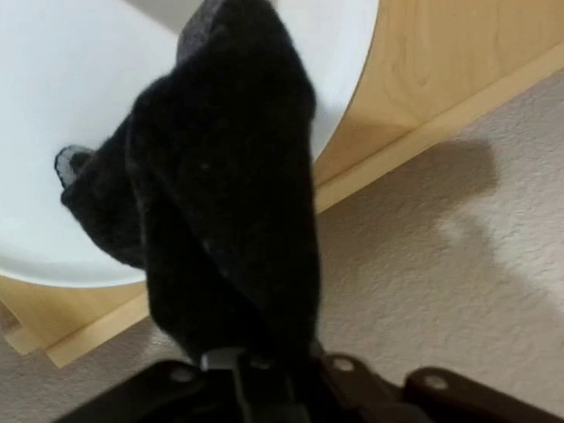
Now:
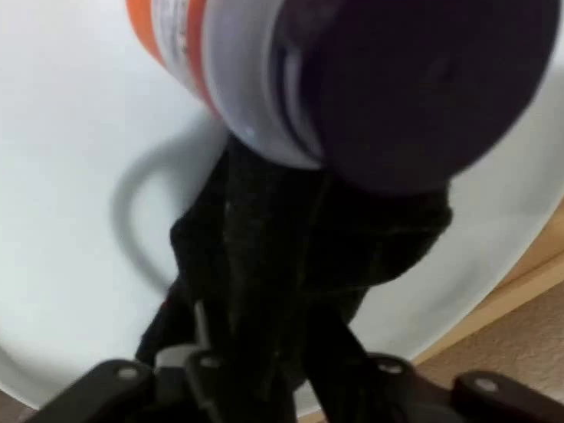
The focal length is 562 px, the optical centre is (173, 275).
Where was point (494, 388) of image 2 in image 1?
on the gripper
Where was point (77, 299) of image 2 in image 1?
out of view
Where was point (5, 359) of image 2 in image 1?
out of view
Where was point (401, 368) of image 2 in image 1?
on the gripper
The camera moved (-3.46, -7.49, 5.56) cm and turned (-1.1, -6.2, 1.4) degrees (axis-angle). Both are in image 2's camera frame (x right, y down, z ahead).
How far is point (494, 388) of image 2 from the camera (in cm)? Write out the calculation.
Match in image 1: it moves with the camera, so can't triangulate
Estimated depth ≈ 11.8 cm
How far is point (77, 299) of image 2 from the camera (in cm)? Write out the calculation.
Match in image 1: out of view, so can't triangulate
Estimated depth ≈ 22.0 cm
